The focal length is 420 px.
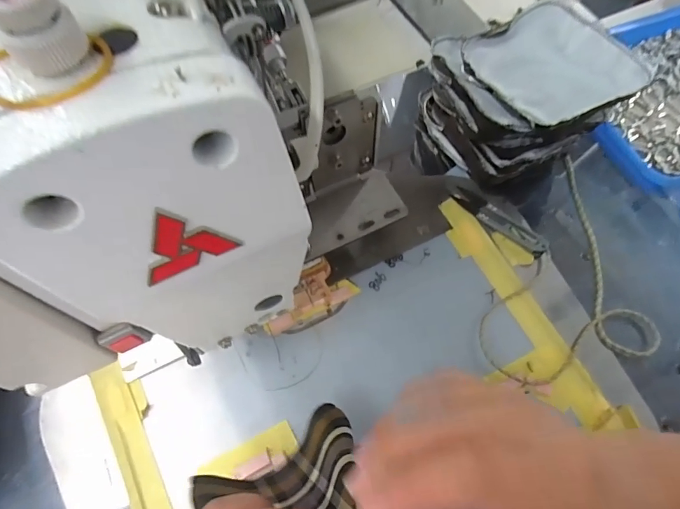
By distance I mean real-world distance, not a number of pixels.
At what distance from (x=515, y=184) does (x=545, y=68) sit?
11.5cm

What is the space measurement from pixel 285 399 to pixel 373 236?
16.9 centimetres

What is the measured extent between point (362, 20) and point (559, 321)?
43.8 centimetres

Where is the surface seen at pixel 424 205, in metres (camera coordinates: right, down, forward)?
(0.082, -0.046, 0.414)

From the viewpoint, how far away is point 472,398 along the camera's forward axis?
18.4cm

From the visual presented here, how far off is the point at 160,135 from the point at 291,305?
16.4 cm

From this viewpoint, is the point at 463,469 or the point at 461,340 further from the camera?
the point at 461,340

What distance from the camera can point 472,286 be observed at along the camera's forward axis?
0.37 m

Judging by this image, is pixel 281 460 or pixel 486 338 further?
pixel 486 338

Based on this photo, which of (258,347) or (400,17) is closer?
(258,347)

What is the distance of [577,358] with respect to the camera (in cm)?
34.1

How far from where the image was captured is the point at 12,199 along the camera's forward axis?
0.396 feet

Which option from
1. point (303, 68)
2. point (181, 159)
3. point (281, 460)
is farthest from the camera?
point (303, 68)

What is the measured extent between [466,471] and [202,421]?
0.24 metres

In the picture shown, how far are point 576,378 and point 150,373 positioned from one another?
348 mm

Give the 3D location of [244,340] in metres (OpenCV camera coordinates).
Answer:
(-0.080, 0.074, 0.356)

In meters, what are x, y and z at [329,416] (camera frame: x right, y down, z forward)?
(-0.007, 0.111, 0.281)

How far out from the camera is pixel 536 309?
0.37 m

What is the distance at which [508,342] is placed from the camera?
0.35 m

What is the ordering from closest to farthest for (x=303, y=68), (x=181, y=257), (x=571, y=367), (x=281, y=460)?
1. (x=181, y=257)
2. (x=281, y=460)
3. (x=571, y=367)
4. (x=303, y=68)

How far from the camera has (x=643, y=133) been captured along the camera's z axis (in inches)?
18.65

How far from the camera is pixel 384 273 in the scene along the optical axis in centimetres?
38.3

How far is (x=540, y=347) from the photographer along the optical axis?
1.143ft
